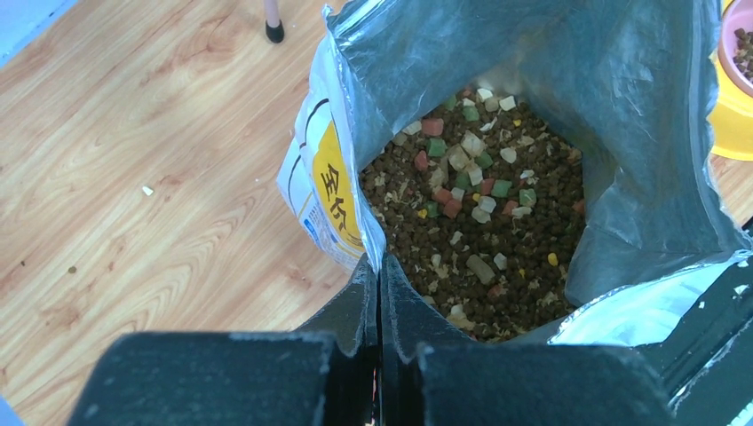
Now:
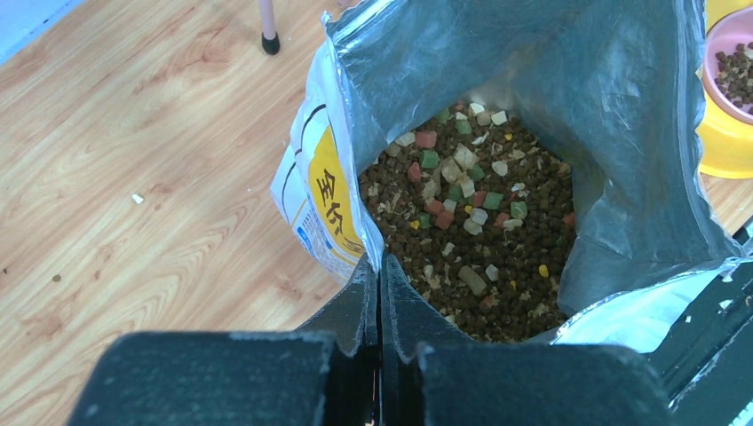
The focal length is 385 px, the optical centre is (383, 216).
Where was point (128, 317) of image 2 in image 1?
[142, 307]
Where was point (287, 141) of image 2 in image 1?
[292, 132]
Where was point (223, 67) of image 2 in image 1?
[228, 56]
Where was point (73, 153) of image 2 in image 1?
[83, 146]
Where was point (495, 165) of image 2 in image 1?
[503, 152]
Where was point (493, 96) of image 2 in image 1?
[501, 81]
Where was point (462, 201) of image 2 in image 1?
[470, 189]
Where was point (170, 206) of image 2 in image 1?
[180, 197]
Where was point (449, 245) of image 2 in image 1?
[457, 234]
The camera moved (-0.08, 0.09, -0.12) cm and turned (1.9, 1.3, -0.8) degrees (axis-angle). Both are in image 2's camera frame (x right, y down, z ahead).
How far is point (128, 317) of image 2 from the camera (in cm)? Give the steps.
Match in image 1: (142, 307)
Lens distortion: small
Corrected for the turn = (142, 307) rotated by (-1.9, -1.3, 0.8) degrees = (126, 319)
Shift in x = 126 − 128 = -2 px, too small to triangulate
Depth ≈ 40.7 cm
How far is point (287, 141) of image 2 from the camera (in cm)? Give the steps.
Match in image 1: (292, 132)
Lens distortion: small
Corrected for the turn = (292, 132) rotated by (-1.9, -1.3, 0.8) degrees = (284, 144)
Shift in x = 284 − 287 = -3 px, too small to triangulate
Depth ≈ 42.8 cm
